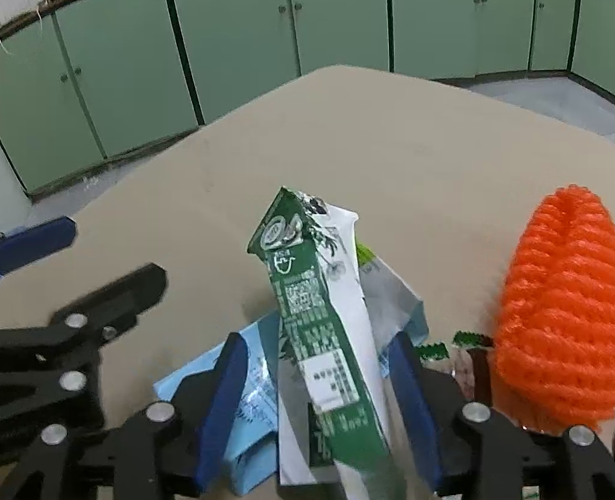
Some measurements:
Q: Would point column 367, row 419 be more than 5 cm from the camera in this shot? Write 1 for yes and 0 for no.
A: 1
Q: I want to know how far point column 209, row 156 is from the camera. Give it in centimeters.
A: 32.0 cm
Q: Compare the depth of point column 509, row 114 and point column 268, row 388. Which is farther?
A: point column 509, row 114
Q: Pick the farther one: point column 548, row 415 or point column 537, row 37.
A: point column 537, row 37
Q: Range to point column 283, row 191, in centimeters?
A: 15.9 cm
Q: Distance, point column 509, row 114 to point column 548, row 415, in centimeters?
A: 31.2 cm
